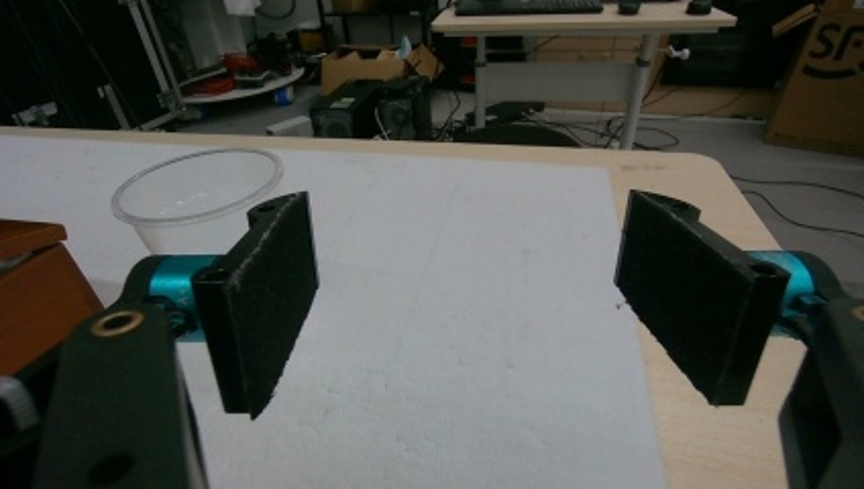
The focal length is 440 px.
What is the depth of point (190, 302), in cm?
8.0
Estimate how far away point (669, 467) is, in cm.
17.2
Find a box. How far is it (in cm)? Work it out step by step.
Pixel: (355, 62)
Edge pixels: (323, 72), (432, 56)
Apparent span = sqrt((432 - 323)^2 + (72 - 56)^2) = 110 px
Physical span ≈ 66.0 cm
Distance = focal length * physical span / apparent span = 440 * 66.0 / 110 = 264.0 cm
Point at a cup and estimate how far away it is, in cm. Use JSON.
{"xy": [184, 202], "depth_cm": 21.5}
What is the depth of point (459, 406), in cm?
20.3
